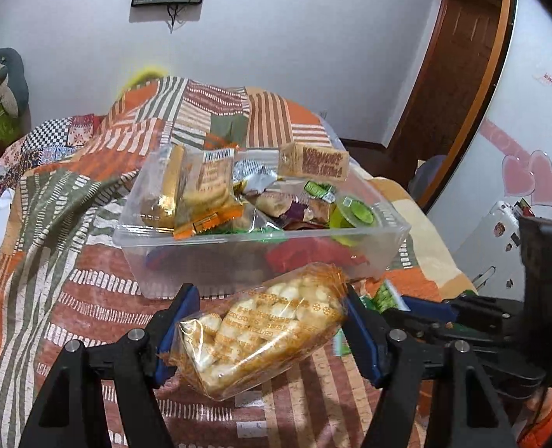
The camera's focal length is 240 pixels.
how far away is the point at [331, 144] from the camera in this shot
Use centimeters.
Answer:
62.2
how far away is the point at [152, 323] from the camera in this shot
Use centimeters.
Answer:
7.7
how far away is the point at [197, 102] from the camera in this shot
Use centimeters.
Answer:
53.6
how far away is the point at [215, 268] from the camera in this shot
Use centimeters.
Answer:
17.5
